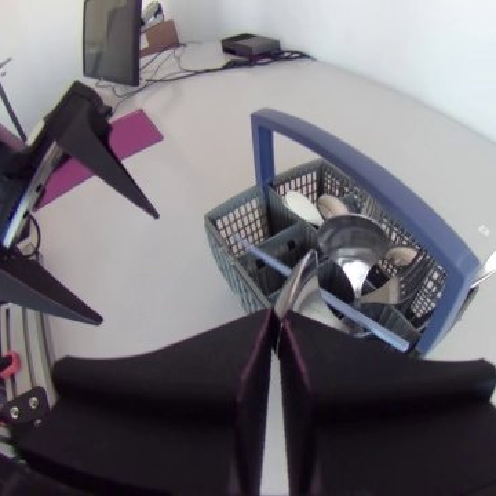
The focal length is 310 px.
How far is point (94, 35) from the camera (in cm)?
89.5
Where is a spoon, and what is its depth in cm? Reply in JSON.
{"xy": [352, 236], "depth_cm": 18.1}
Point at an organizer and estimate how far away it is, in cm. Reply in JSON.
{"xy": [254, 218], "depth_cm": 34.1}
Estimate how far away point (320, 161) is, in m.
0.343
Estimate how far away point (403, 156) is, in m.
0.531
